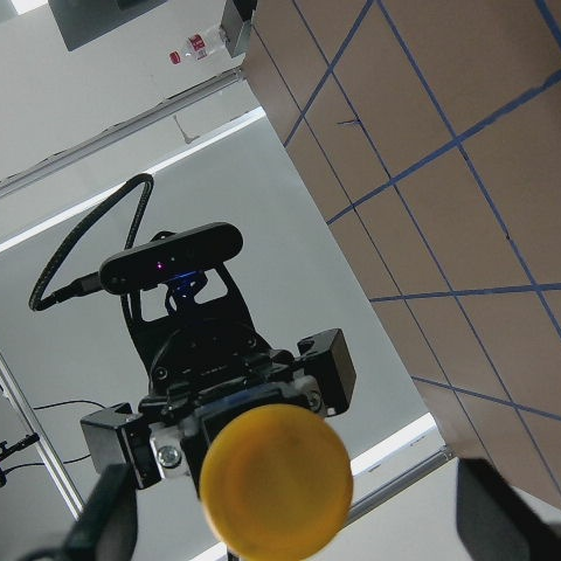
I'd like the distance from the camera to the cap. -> 169 millimetres.
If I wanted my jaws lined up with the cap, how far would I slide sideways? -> 5 millimetres left.
